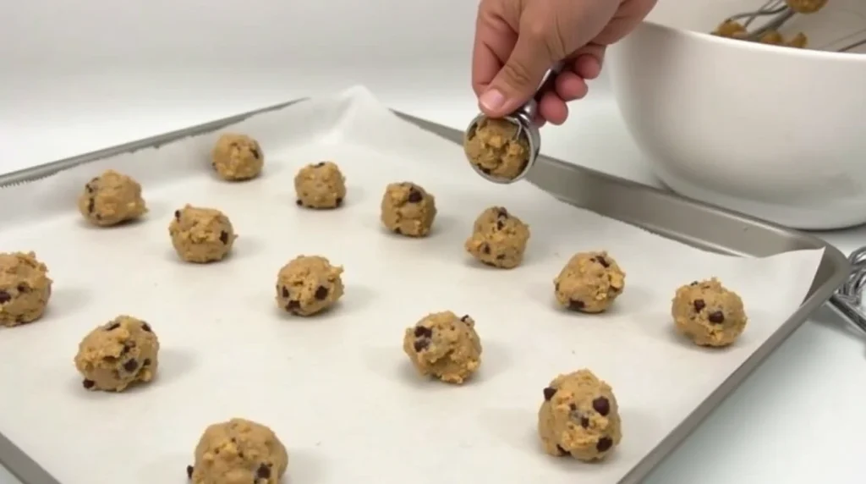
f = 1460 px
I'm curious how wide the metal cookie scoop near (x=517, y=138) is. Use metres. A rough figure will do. Somewhere near 0.04 m.
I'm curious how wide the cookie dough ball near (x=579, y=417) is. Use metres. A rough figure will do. Somewhere near 0.04 m.
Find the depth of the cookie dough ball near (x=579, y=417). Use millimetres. Roughly 654 mm.
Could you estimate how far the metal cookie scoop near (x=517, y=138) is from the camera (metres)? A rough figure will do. The metal cookie scoop near (x=517, y=138) sits about 0.81 m away.
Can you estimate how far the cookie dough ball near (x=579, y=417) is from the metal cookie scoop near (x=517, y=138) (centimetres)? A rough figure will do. About 20 cm, straight-line.
